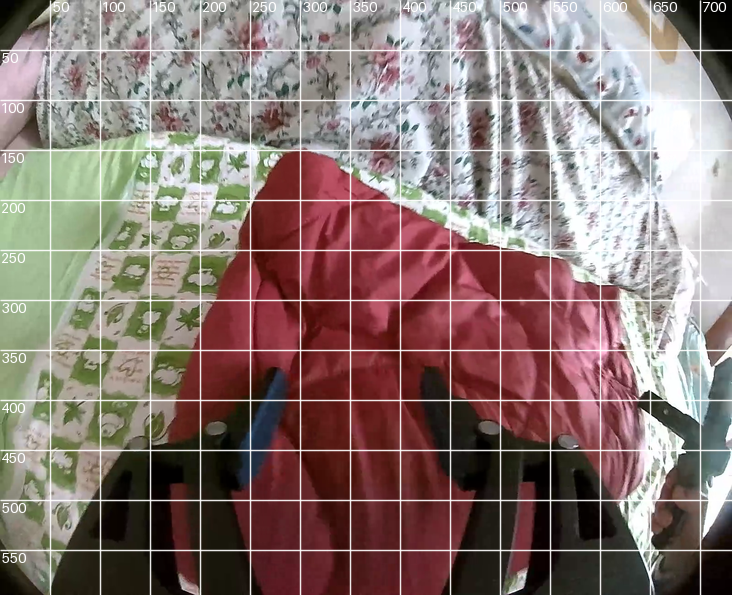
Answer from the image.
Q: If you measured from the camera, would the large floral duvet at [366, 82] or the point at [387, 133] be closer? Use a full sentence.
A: Depth-wise, of the large floral duvet at [366, 82] and the point at [387, 133], the nearer is the large floral duvet at [366, 82].
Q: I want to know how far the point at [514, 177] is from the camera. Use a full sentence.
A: The distance from the camera to the point at [514, 177] is 31.9 centimetres.
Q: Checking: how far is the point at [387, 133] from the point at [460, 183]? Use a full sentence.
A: Between the point at [387, 133] and the point at [460, 183], the distance is 11.8 centimetres.
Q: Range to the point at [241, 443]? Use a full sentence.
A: The camera's distance to the point at [241, 443] comes out to 6.7 centimetres.
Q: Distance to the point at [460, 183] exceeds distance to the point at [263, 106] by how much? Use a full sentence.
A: The camera's distance to the point at [460, 183] is greater than its distance to the point at [263, 106] by 8.2 centimetres.
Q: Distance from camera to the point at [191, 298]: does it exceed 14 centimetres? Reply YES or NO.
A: YES.
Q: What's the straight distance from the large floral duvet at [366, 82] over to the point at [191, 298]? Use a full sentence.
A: Measured point to point, the large floral duvet at [366, 82] and the point at [191, 298] are 26.5 centimetres apart.
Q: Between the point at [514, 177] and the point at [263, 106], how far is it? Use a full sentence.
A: distance from the point at [263, 106] to the point at [514, 177] is roughly 33.4 centimetres
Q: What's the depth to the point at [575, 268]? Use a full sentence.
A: Seen from the camera, the point at [575, 268] lies at a depth of 42.2 centimetres.
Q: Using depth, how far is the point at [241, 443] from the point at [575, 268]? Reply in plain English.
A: Straight-line distance, the point at [241, 443] to the point at [575, 268]: 59.5 centimetres.
